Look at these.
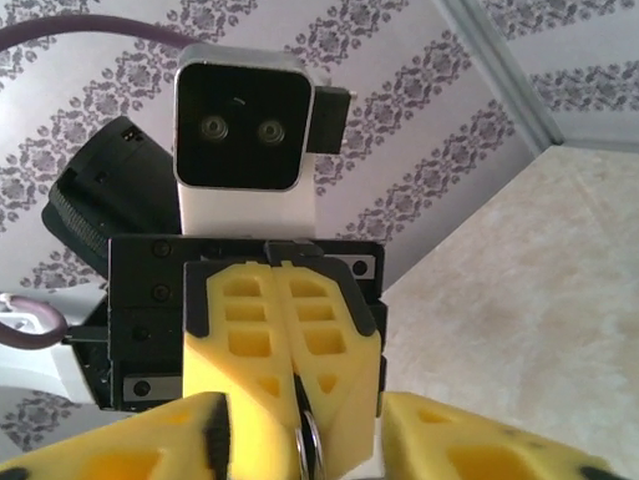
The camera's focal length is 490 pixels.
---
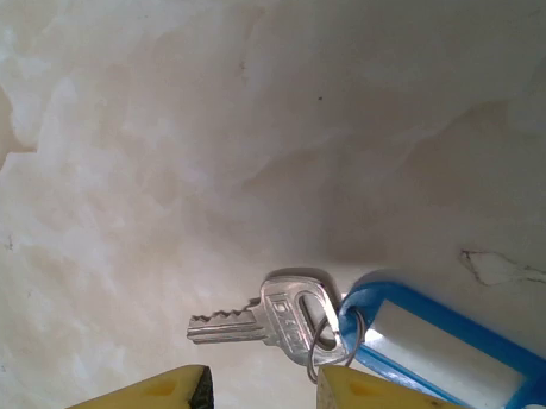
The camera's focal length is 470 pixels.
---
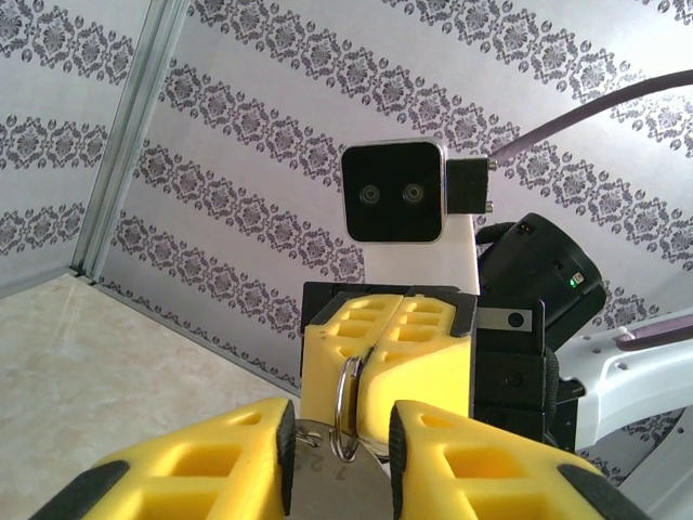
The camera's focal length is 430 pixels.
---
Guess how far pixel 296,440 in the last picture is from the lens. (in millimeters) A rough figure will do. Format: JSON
{"estimate_mm": 101}

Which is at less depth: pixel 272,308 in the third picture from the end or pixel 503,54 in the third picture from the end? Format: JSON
{"estimate": "pixel 272,308 in the third picture from the end"}

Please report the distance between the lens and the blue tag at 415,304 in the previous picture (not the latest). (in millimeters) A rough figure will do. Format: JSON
{"estimate_mm": 96}

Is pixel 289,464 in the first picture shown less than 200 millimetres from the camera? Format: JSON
{"estimate": true}

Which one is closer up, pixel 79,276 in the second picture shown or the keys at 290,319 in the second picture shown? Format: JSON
{"estimate": "keys at 290,319 in the second picture shown"}

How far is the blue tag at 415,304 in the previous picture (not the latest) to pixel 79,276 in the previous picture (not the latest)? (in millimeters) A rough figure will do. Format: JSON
{"estimate_mm": 116}

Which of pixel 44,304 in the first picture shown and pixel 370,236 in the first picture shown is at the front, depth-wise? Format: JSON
{"estimate": "pixel 44,304 in the first picture shown"}

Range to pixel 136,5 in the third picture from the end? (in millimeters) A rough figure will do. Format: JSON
{"estimate_mm": 646}

